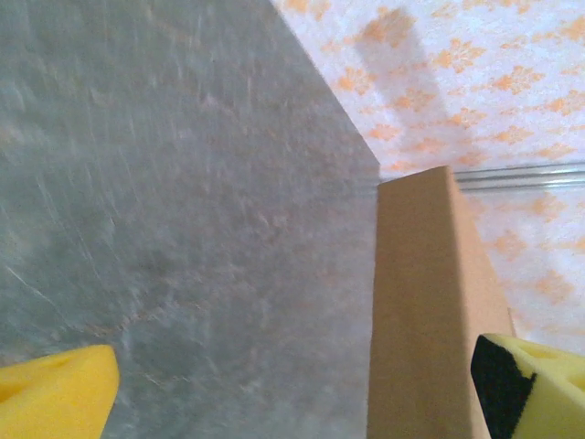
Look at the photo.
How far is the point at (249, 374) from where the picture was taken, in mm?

315 millimeters

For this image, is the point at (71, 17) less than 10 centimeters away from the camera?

no

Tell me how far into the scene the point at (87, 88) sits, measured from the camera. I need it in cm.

19.2 centimeters

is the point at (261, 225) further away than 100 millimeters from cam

yes

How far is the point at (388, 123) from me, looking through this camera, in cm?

56.7 centimeters

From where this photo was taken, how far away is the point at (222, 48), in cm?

29.3 centimeters

